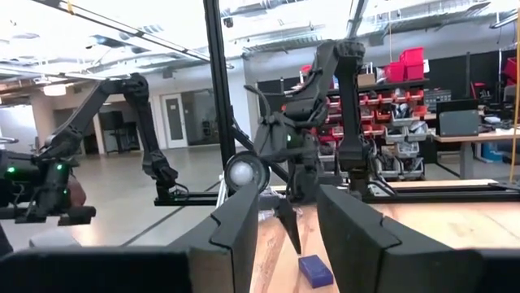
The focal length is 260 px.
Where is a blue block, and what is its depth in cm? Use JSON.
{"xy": [314, 269], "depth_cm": 41.3}
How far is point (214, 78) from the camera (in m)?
0.74
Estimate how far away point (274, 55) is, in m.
5.20
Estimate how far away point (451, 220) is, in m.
0.56
